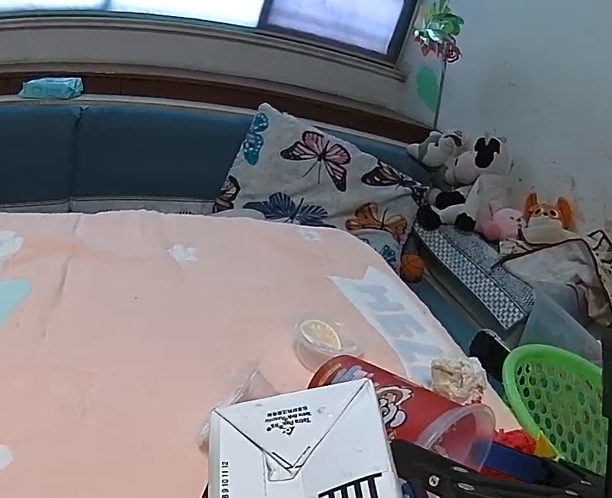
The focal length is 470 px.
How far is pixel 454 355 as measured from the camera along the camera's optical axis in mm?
504

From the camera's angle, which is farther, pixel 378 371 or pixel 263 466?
pixel 378 371

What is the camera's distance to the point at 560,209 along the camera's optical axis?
1284 millimetres

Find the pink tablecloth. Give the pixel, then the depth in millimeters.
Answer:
(5, 386), 301 millimeters

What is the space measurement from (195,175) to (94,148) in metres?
0.311

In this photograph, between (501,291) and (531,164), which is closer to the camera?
(501,291)

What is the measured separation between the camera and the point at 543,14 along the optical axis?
1391mm

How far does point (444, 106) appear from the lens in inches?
72.97

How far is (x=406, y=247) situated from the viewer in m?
1.552

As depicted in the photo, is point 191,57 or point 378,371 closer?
point 378,371

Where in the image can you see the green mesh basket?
(558, 403)

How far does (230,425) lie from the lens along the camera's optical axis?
10.6 centimetres

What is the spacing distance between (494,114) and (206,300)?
1.465 meters

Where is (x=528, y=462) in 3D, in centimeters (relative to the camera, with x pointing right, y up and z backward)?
(14.0, -12.5, -24.7)

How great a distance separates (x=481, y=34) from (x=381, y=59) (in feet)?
2.046

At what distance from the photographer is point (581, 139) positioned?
1234 mm

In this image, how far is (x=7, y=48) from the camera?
158.8cm

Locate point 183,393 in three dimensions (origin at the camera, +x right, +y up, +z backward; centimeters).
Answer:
(-9.6, -10.9, -34.7)

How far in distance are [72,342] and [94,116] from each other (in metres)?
1.056
